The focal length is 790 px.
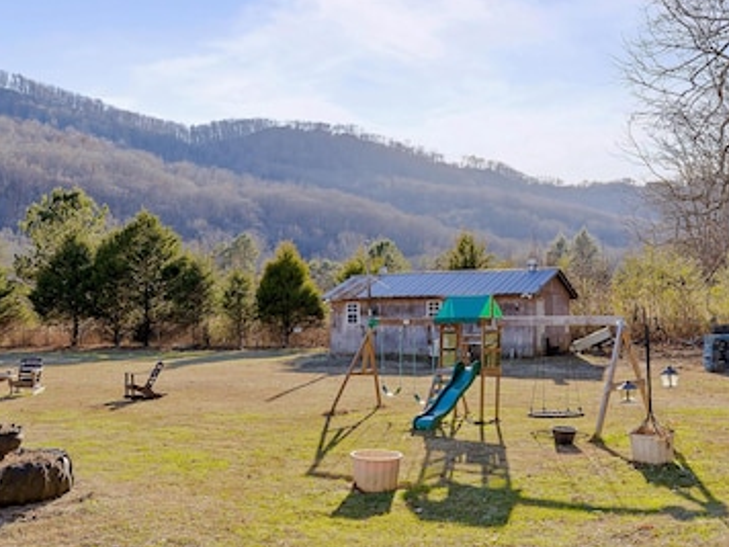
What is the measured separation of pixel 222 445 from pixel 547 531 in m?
5.21

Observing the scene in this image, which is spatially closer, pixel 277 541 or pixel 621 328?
pixel 277 541

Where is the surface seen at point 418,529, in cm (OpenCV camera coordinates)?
(46, 214, 650)

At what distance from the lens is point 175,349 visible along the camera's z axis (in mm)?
32613

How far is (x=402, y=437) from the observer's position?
10828mm

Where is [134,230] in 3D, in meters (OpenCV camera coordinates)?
(-9.80, -1.78, 34.43)

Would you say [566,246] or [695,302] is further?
[566,246]

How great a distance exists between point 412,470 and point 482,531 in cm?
246

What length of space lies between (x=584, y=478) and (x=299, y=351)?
22.5 m

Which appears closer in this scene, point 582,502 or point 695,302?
point 582,502

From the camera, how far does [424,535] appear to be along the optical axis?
6.32 m

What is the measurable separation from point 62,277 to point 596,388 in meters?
25.1

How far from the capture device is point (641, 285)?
27.6m

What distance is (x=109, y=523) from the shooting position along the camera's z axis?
674cm

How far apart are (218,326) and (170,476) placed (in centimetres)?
2660

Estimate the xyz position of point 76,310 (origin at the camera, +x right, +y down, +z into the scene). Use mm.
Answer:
(-12214, 1617, 34186)

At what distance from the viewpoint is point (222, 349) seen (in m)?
32.5

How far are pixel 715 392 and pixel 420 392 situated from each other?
19.0 ft

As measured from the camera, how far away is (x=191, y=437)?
10950mm

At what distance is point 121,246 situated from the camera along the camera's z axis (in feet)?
112

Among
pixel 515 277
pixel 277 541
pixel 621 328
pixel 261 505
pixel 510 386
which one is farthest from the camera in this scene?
pixel 515 277

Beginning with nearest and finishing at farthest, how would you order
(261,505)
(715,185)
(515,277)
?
(261,505), (715,185), (515,277)

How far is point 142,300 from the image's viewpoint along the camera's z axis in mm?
34215
